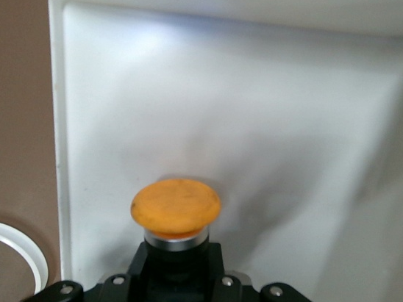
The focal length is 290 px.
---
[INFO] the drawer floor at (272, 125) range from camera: 15.1 cm
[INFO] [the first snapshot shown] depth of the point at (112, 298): 10.3 cm
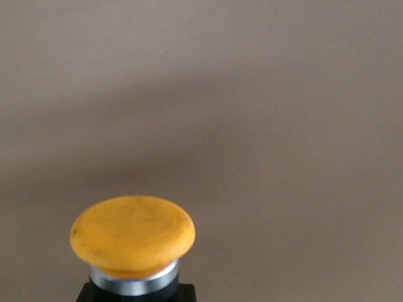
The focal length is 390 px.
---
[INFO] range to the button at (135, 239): 12.5 cm
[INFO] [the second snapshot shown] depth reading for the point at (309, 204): 49.3 cm
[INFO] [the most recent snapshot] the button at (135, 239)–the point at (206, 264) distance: 38.7 cm
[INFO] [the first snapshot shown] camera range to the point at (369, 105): 14.8 cm
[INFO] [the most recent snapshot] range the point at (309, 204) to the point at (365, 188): 7.1 cm
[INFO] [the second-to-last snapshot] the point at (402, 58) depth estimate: 14.1 cm
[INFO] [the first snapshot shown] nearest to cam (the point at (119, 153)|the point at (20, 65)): the point at (119, 153)
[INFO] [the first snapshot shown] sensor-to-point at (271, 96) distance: 14.7 cm
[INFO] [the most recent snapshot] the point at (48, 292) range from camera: 47.3 cm
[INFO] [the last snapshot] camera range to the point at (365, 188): 49.8 cm
